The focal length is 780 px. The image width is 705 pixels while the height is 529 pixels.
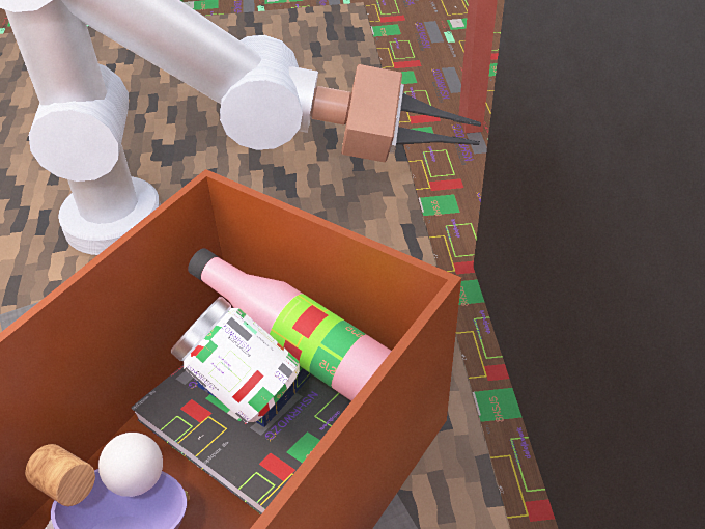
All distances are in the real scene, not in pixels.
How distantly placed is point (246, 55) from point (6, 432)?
526 mm

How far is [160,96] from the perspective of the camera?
132.5 cm

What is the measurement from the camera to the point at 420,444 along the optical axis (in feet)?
2.58

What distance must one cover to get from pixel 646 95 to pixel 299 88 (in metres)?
0.45

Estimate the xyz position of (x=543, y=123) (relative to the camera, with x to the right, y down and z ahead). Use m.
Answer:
(0.349, -0.257, 1.432)

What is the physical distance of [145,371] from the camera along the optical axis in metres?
0.84

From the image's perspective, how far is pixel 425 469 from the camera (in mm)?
803

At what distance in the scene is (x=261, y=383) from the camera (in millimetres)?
668

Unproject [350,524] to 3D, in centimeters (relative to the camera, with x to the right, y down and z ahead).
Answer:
(-0.1, 23.1, 68.9)

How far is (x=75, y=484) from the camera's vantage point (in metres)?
0.66

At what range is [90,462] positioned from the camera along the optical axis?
2.662ft

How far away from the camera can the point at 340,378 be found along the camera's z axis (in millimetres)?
711

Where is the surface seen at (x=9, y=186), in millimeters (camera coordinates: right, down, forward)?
(-517, -118, 1160)

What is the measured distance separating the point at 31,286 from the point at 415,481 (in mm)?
563

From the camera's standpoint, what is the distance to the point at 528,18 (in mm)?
1461

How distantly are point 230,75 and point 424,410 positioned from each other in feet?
1.57

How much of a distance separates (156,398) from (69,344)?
123 millimetres
